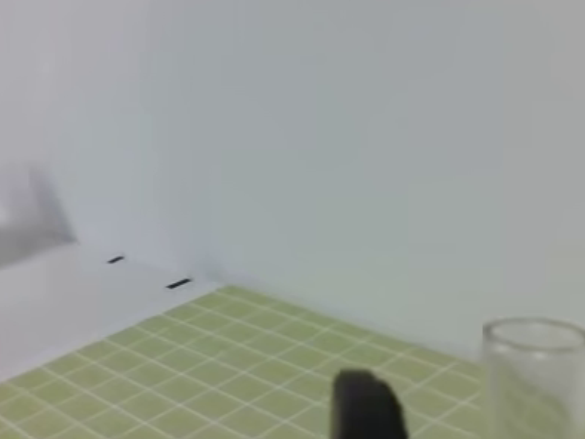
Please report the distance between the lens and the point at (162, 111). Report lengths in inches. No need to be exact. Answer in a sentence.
The estimated depth of the point at (162, 111) from the camera is 43 inches.
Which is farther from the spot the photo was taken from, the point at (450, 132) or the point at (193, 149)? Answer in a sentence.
Seen from the camera, of the point at (450, 132) and the point at (193, 149) the further one is the point at (193, 149).
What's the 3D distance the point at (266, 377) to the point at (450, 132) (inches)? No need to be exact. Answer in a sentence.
The straight-line distance between the point at (266, 377) and the point at (450, 132) is 11 inches.
